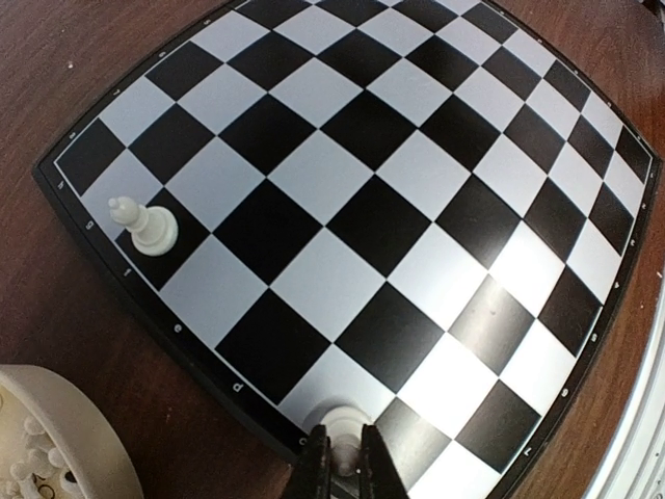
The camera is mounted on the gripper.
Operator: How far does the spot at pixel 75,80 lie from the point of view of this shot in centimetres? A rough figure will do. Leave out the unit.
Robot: 16
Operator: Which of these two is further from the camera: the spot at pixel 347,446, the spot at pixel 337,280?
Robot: spot at pixel 337,280
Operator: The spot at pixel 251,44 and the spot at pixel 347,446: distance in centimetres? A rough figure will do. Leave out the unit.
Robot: 18
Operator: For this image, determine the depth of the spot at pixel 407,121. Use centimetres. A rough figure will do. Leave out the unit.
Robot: 15
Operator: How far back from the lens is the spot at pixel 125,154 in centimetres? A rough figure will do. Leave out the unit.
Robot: 13
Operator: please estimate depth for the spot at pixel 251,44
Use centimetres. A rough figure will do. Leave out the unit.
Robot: 15
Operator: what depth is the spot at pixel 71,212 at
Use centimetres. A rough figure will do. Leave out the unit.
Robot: 13
